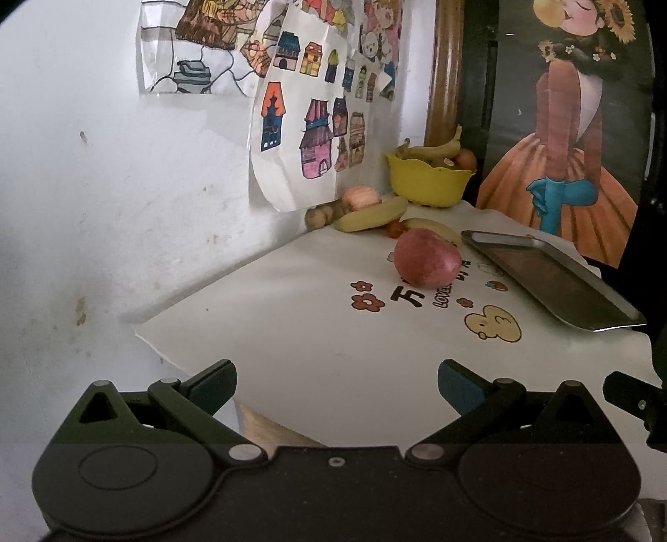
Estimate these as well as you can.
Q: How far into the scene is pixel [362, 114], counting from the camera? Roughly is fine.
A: 51 cm.
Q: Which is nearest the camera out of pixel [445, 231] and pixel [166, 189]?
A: Pixel [166, 189].
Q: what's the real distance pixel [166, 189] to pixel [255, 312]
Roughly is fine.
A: 13 cm.
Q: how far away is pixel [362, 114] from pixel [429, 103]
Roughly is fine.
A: 32 cm.
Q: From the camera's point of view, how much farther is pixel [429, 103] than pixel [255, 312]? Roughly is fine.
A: 44 cm.
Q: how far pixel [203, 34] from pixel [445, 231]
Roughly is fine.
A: 39 cm.
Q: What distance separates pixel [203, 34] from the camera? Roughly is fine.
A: 18 cm.
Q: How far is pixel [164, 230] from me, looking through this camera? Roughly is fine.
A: 23 cm.
